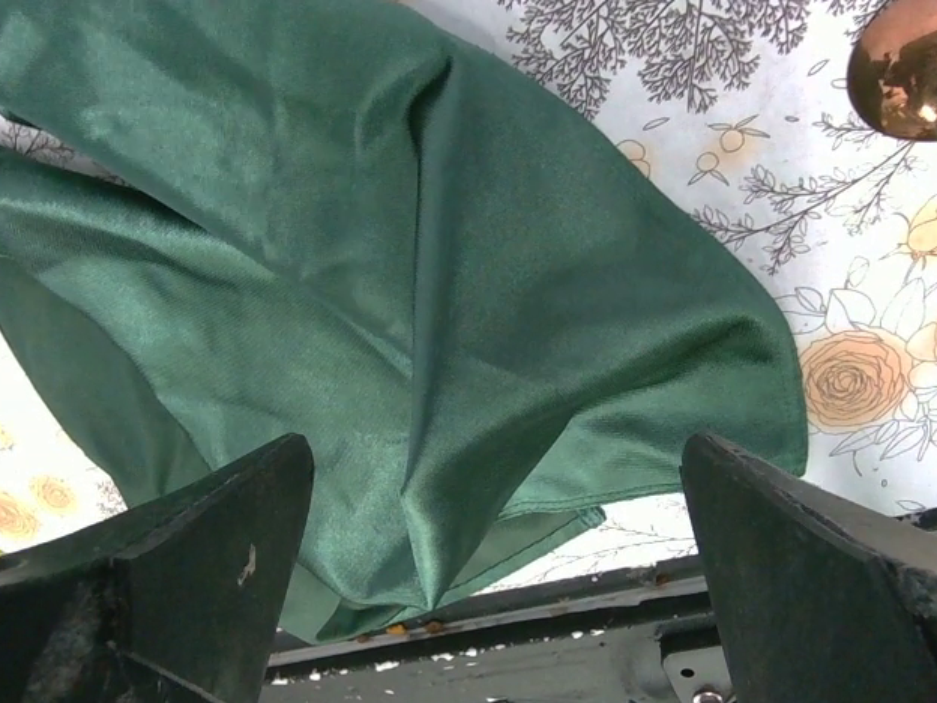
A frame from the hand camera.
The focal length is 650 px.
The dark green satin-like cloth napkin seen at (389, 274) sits 6.5 centimeters from the gripper's fingertips.
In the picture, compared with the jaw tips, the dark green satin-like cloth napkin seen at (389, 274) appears higher.
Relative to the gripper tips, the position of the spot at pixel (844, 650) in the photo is lower.
